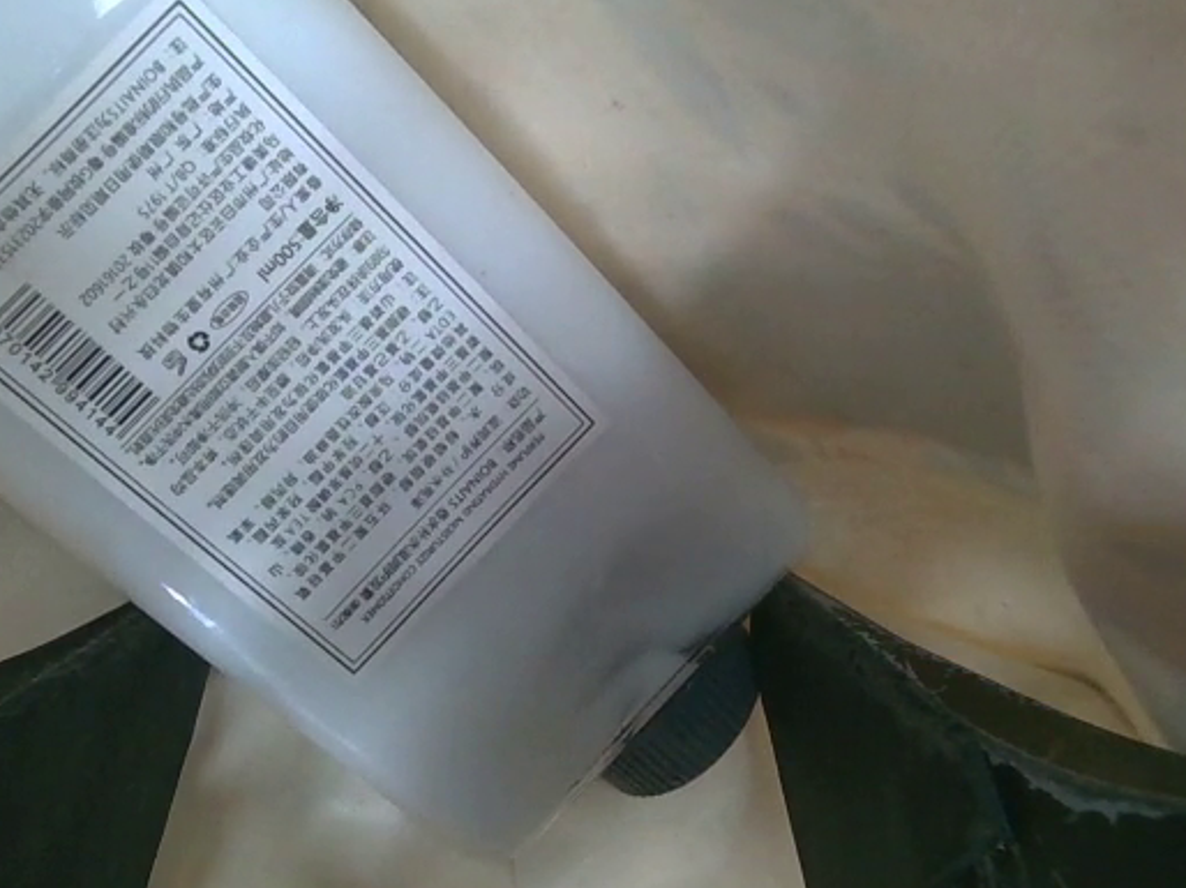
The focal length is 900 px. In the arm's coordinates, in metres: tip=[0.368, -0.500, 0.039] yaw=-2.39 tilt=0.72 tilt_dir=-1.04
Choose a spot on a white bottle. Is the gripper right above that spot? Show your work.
White bottle: at (132, 215)
Where the gripper would land: (481, 592)
Gap right in the picture ≈ -0.044 m
Gap up in the picture ≈ 0.056 m
Picture right, in the arm's axes = (cos(yaw), sin(yaw)) = (cos(-2.39), sin(-2.39)) = (-0.731, -0.683)
Picture up, in the arm's axes = (-sin(yaw), cos(yaw)) = (0.683, -0.731)
Move = gap right × picture right + gap up × picture up = -0.044 × (-0.731, -0.683) + 0.056 × (0.683, -0.731) = (0.070, -0.011) m
Target = tip + move = (0.368, -0.500) + (0.070, -0.011) = (0.438, -0.511) m
Distance to move = √(0.070² + (-0.011)²) = 0.071 m
Lined up (within 0.02 m)? 0.071 ≥ 0.02, so no
